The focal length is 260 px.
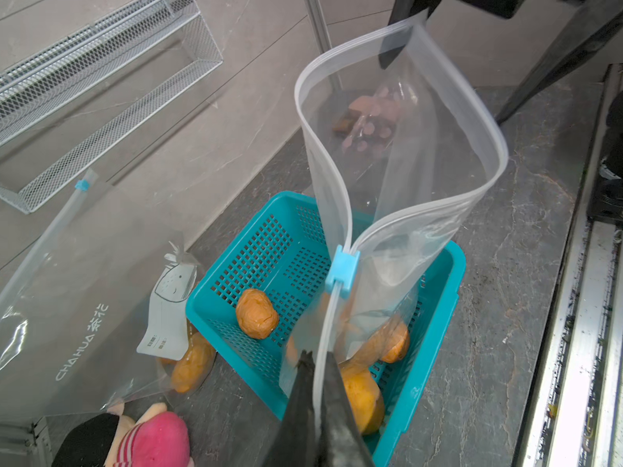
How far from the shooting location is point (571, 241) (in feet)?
1.201

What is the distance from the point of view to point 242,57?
69.5cm

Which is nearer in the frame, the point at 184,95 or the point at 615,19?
the point at 615,19

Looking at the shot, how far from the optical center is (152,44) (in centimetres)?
44.9

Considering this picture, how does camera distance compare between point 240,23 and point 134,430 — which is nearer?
point 134,430

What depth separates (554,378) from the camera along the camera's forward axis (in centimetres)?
29.5

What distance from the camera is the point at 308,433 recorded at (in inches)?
2.55

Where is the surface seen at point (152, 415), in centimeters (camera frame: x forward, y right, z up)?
(40.9, -23.8, -25.4)

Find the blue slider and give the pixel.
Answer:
[343, 268]

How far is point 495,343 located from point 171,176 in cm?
70.3

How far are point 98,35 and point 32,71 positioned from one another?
11.5cm

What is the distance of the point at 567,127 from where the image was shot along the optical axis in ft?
1.555

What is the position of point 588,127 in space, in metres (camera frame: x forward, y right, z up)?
(0.458, 0.511, 0.183)

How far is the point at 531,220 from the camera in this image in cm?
40.2

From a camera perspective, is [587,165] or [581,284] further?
[587,165]

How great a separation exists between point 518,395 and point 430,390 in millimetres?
94

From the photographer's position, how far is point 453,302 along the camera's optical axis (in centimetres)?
27.9

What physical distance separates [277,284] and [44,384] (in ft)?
1.035
